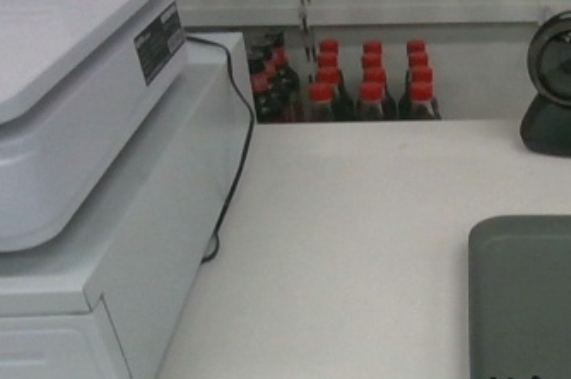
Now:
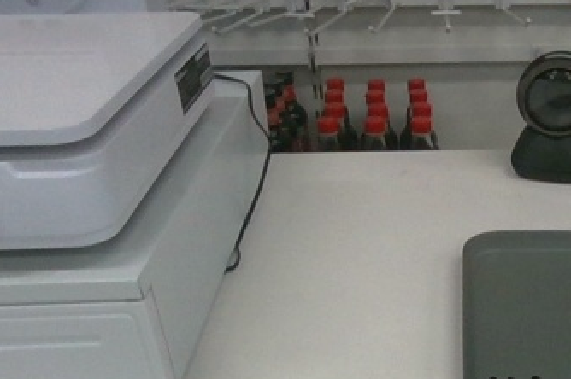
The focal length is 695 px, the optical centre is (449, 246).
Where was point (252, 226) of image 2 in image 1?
[233, 208]
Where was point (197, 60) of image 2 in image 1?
[163, 22]
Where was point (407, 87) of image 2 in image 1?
[406, 50]
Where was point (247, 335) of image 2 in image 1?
[224, 339]
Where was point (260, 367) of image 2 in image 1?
[238, 378]
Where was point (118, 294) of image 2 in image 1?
[61, 306]
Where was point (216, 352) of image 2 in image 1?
[188, 360]
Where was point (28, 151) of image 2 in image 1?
out of view
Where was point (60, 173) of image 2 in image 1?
out of view
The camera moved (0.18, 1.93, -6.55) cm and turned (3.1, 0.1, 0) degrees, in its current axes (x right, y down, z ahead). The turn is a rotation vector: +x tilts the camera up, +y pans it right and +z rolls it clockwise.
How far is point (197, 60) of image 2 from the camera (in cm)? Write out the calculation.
In image 1: (163, 22)
Lens distortion: small
Without the rotation = (163, 22) rotated by (-3.1, -0.1, 0) degrees = (166, 63)
Shift in x = 166 - 197 = -31 px
Pixels from centre = 166 - 449 = -283 px
Depth = (focal length * move right - pixels from centre * move ahead) / shift = (695 * 0.18 - (-283) * (-6.55)) / (-31) = (125.1 - 1853.65) / (-31) = -1728.55 / (-31) = 55.8 cm
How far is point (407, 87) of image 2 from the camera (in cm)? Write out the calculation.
In image 1: (406, 50)
Lens distortion: small
Without the rotation = (406, 50) rotated by (-3.1, -0.1, 0) degrees = (405, 90)
Shift in y = 90 - 87 = 3 px, too small to triangulate
Depth ≈ 121.1 cm
